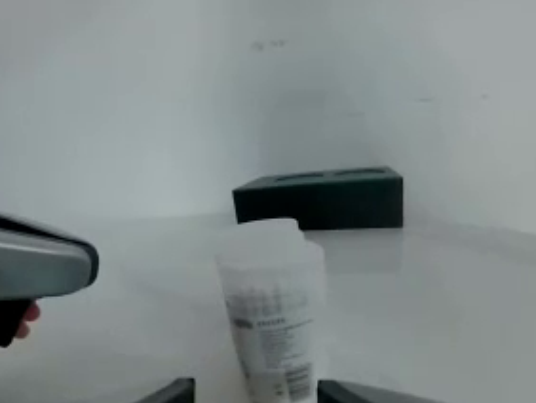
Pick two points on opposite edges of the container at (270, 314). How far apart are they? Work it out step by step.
True size ≈ 3.8 cm
Edges: (230, 325), (323, 306)
Apparent size = √((323 - 230)² + (325 - 306)²) = 95 px
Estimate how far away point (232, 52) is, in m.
0.484
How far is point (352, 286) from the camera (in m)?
0.245
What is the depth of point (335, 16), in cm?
41.0
